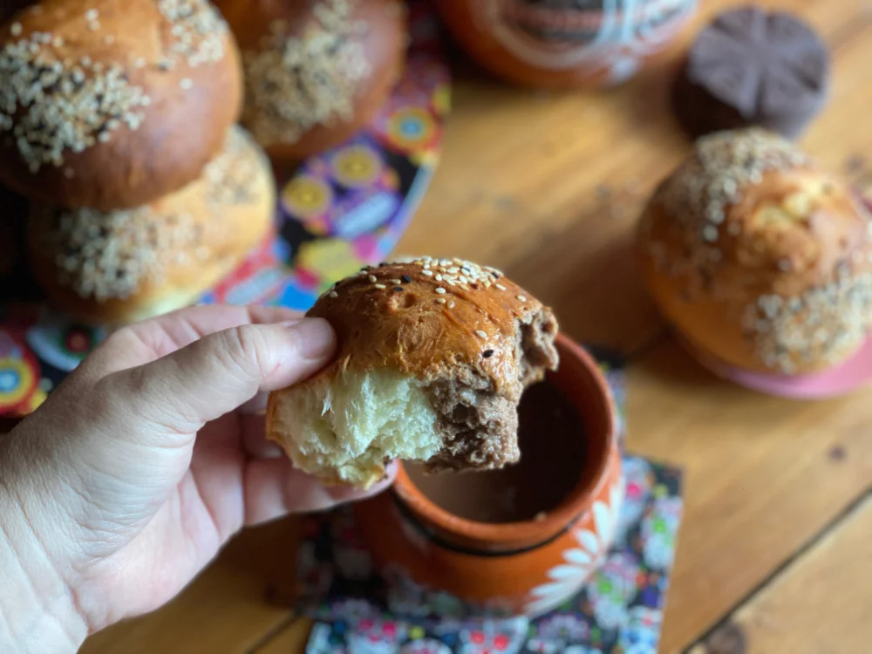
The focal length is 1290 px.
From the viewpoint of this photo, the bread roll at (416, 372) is 38.5 cm away.
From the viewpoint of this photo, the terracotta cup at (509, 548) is 45.3 cm away.
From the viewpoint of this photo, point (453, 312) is 39.4 cm away.
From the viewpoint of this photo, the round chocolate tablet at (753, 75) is 61.9 cm away.
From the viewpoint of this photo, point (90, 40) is 49.1 cm away.
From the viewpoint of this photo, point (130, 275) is 55.0 cm away.
